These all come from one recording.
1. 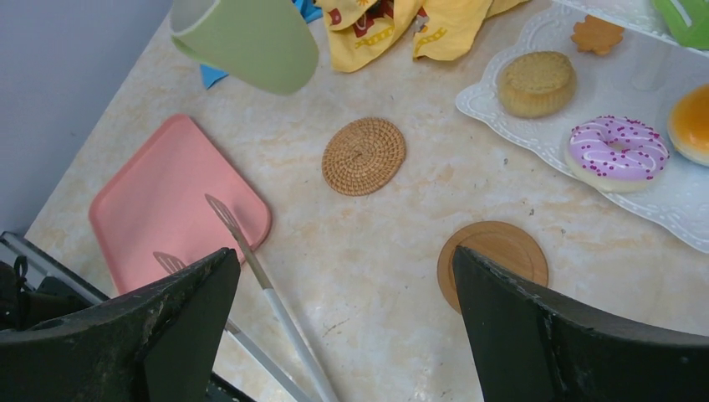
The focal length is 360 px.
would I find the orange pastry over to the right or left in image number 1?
right
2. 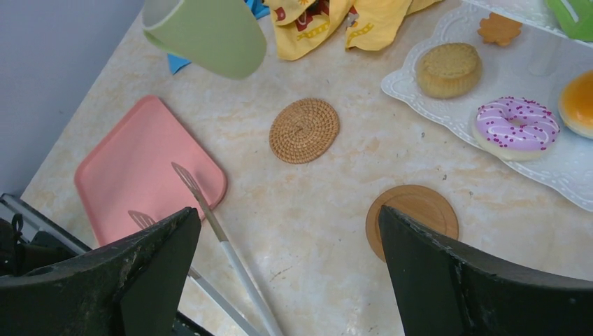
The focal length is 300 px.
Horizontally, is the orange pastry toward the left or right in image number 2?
right
